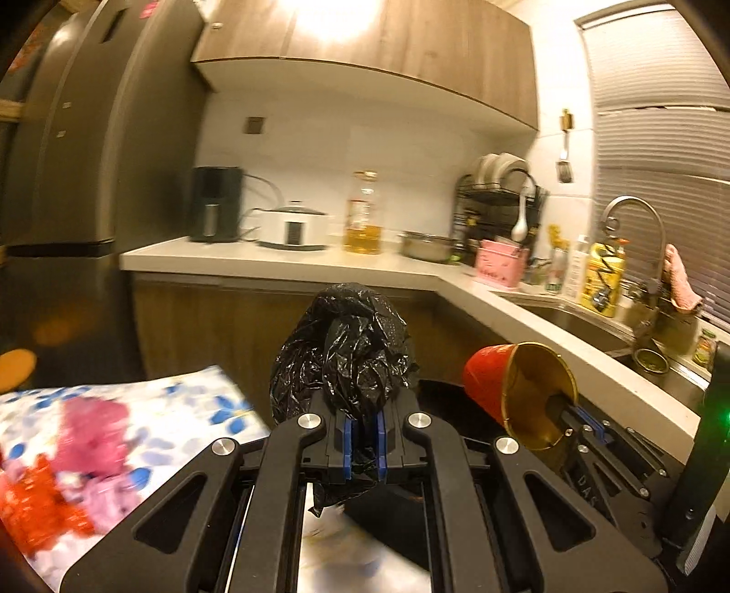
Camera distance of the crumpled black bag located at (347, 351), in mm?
About 111 mm.
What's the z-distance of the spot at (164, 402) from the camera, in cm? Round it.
That's 36 cm.
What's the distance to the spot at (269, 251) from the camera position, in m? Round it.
I'd say 0.88 m.
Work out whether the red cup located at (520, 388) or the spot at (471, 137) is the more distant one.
the spot at (471, 137)
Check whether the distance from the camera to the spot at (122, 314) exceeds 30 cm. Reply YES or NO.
YES
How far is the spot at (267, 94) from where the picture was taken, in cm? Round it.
Looks like 103 cm.
